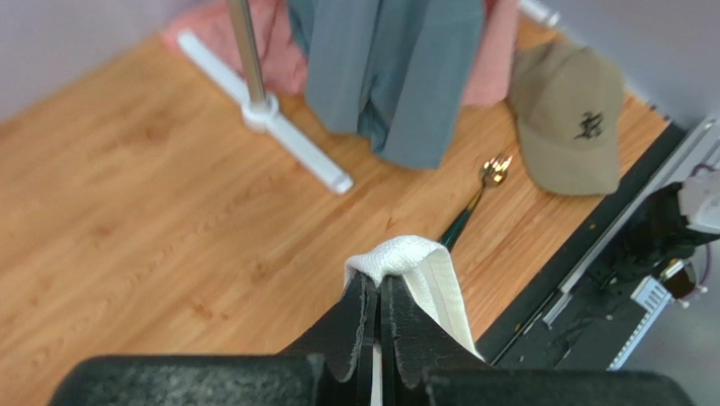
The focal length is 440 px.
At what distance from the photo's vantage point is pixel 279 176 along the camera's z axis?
0.661m

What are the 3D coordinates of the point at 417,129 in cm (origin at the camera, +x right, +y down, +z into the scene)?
(6.6, -8.4, 49.9)

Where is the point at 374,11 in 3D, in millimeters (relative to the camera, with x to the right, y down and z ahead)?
(15, -183, 422)

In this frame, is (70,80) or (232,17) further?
(70,80)

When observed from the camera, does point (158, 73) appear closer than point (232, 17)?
No

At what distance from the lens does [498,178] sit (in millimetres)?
673

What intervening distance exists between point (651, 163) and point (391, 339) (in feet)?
2.664

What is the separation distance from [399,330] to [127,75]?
2.485 ft

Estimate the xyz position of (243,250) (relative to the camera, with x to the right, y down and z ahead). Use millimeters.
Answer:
(-162, 67, 616)

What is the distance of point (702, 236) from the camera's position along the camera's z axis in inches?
20.50

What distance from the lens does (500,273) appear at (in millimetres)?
626

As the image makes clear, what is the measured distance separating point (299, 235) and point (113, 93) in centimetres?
36.9

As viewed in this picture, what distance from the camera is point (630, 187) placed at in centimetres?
70.0

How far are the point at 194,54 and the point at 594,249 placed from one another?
0.693 metres

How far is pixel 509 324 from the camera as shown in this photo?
0.601 m

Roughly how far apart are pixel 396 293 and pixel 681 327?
2.461 feet

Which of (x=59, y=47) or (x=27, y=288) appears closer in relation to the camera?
(x=27, y=288)

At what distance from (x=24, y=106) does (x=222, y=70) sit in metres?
0.292

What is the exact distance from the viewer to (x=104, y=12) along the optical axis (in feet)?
2.151

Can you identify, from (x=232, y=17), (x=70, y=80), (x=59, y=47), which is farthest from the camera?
(x=70, y=80)

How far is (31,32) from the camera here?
608 mm

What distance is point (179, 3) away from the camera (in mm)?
731

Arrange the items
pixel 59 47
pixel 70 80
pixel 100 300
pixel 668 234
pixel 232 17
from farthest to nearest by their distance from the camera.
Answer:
pixel 70 80 → pixel 59 47 → pixel 100 300 → pixel 668 234 → pixel 232 17
